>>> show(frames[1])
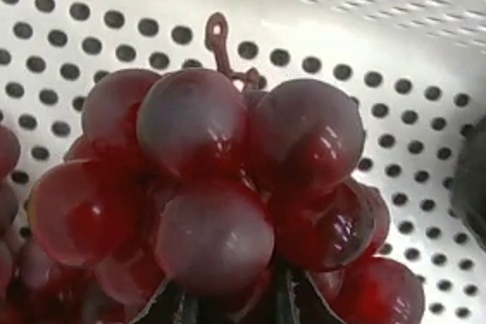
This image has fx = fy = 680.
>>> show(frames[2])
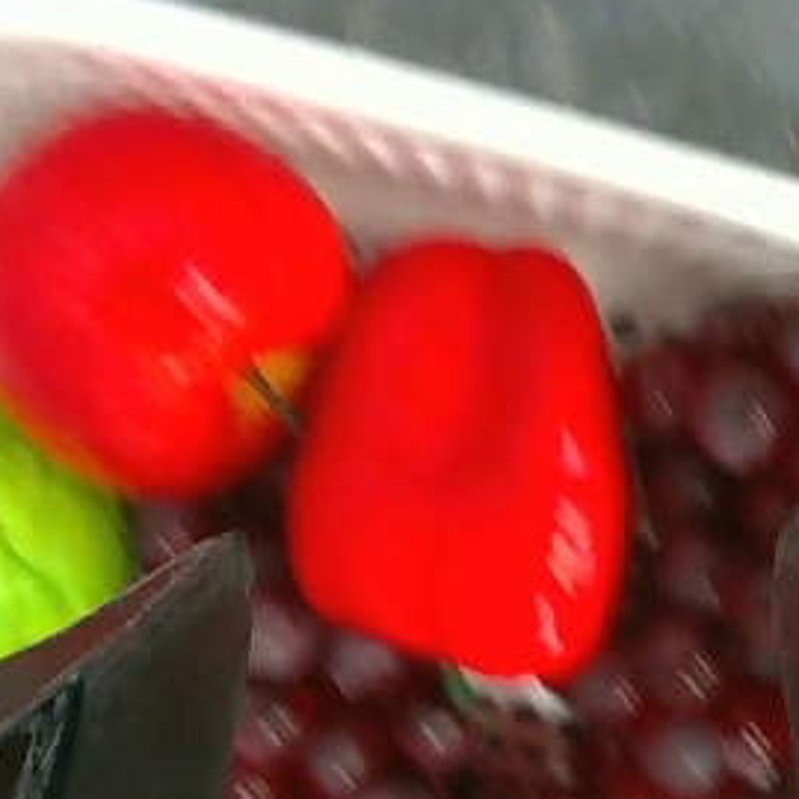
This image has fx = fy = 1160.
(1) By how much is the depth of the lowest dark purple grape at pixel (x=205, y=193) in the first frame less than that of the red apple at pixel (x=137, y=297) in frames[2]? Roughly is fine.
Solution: 9 centimetres.
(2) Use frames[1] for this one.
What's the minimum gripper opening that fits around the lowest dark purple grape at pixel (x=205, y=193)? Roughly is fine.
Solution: 2 centimetres.
